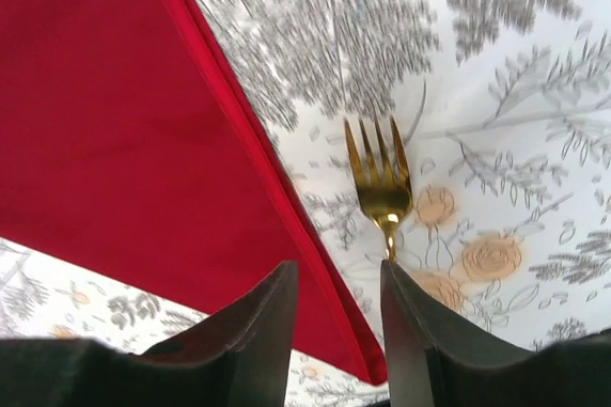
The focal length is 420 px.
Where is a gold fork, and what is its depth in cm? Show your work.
Pixel: (386, 196)
Endpoints: (357, 193), (410, 181)
Size in pixels = √((410 − 357)² + (193 − 181)²) = 54 px
Actual size ≈ 2.4 cm
Depth = focal length × actual size / size in pixels = 420 × 2.4 / 54 = 18.7 cm
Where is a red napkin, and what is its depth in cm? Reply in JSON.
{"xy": [143, 176], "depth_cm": 19.5}
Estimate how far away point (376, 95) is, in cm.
16.2
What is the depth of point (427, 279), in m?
0.210
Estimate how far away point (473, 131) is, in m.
0.164
